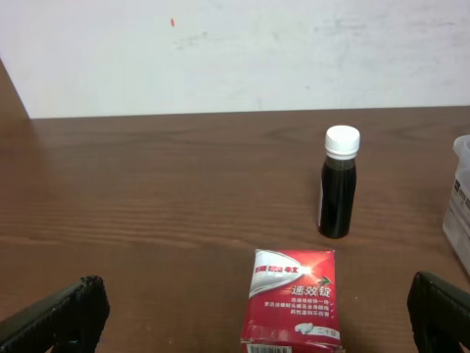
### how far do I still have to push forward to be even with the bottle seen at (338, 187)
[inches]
7.6 in

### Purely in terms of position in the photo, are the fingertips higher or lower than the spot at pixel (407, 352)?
higher

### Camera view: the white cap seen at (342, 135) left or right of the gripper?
right

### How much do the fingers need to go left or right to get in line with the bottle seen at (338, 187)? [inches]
right 3.3 in

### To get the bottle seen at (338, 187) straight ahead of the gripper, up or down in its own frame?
down

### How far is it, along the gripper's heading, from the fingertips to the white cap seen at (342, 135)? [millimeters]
191 mm

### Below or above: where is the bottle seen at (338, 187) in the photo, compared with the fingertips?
above

